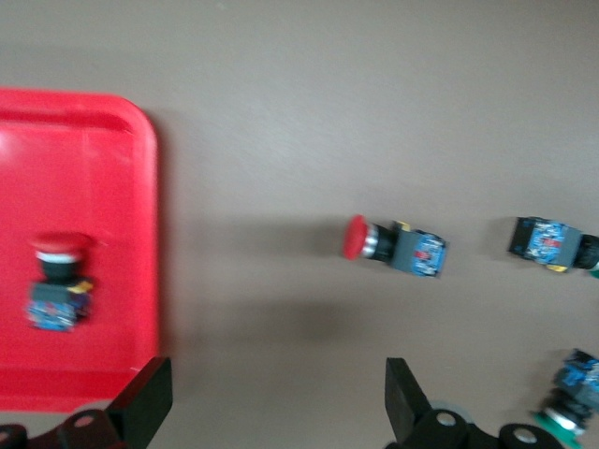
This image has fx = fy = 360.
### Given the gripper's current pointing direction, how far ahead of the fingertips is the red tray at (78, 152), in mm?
152 mm

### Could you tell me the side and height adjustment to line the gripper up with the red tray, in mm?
Left: 181 mm, then up: 114 mm

